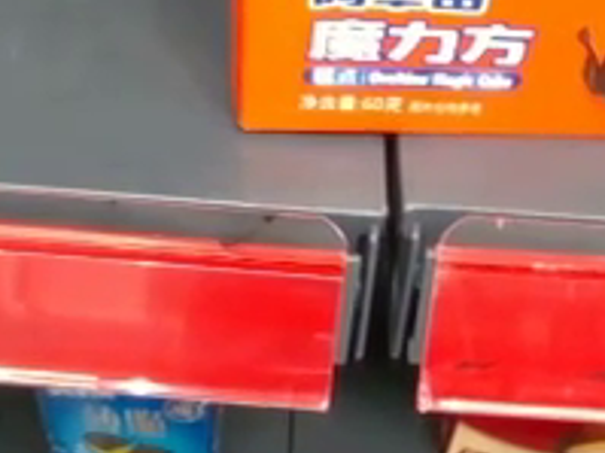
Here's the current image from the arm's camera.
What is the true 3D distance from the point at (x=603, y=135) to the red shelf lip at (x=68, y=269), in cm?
~13.2 centimetres.
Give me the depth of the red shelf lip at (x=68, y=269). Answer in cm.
~22.3 centimetres.
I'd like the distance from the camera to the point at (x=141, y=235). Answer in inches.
~8.9 inches.
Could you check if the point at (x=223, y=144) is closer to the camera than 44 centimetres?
Yes.
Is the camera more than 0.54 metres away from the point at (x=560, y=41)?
No.
